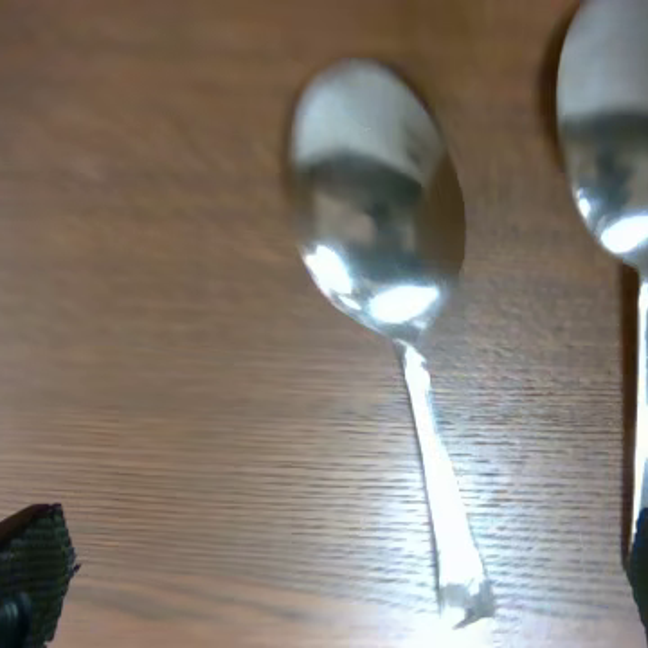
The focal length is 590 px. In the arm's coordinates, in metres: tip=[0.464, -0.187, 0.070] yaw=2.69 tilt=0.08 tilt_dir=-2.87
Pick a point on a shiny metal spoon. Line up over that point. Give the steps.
Shiny metal spoon: at (378, 207)
Going straight down, the gripper lands at: (329, 343)
Gap right in the image ≈ 0.013 m
Gap up in the image ≈ 0.041 m
Image right, in the arm's axes = (cos(yaw), sin(yaw)) = (cos(2.69), sin(2.69)) = (-0.900, 0.436)
Image up, in the arm's axes = (-sin(yaw), cos(yaw)) = (-0.436, -0.900)
Move = gap right × image right + gap up × image up = 0.013 × (-0.900, 0.436) + 0.041 × (-0.436, -0.900) = (-0.030, -0.031) m
Target = tip + move = (0.464, -0.187) + (-0.030, -0.031) = (0.434, -0.218) m
Distance to move = √((-0.030)² + (-0.031)²) = 0.043 m
Lined up before moving (within 0.02 m)? 0.043 ≥ 0.02, so no
